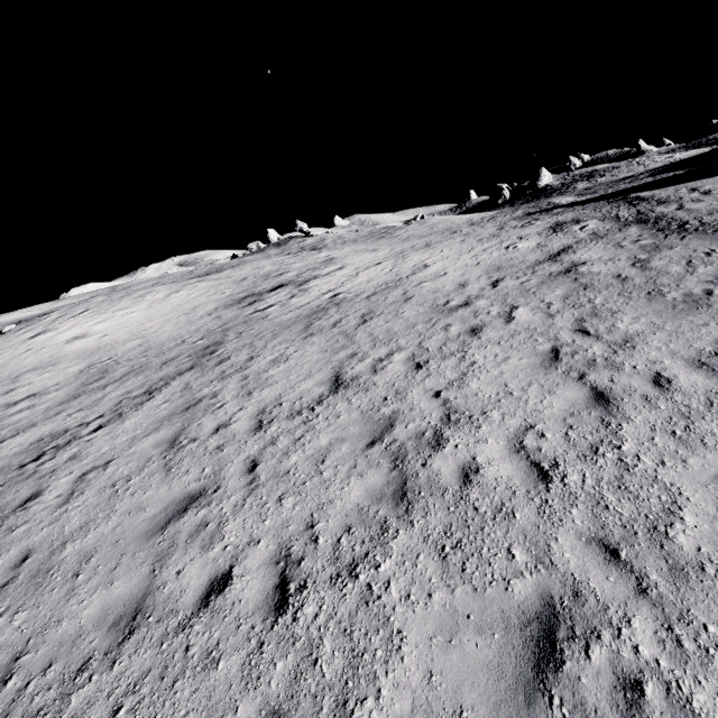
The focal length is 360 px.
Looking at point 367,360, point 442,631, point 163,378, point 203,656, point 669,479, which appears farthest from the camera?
point 163,378

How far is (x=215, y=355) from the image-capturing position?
1289 cm

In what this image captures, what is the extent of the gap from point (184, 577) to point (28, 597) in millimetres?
2642

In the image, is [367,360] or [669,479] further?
[367,360]

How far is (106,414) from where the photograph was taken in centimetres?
1062

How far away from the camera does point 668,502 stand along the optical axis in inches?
184

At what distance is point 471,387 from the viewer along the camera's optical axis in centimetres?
782

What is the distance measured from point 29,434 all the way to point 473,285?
15.1 meters

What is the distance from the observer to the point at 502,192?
64.2m

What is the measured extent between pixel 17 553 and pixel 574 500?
9.40 meters

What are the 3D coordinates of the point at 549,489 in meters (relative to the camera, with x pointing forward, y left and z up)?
(5.20, -2.75, -1.89)

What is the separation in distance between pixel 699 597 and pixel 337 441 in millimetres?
5368

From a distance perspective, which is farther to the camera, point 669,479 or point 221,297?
point 221,297

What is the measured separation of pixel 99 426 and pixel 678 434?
13.0m

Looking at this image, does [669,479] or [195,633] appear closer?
[195,633]

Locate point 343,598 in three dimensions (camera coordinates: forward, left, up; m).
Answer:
(4.53, 0.19, -3.02)

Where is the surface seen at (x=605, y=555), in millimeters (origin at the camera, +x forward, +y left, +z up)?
(4285, -2939, -2350)

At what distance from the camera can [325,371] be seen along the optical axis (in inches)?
392

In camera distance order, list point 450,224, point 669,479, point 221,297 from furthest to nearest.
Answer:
point 450,224 > point 221,297 > point 669,479

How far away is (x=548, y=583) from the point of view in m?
4.16

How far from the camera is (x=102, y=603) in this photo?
17.1ft

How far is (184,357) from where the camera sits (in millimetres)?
13352

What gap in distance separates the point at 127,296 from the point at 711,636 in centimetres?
2566
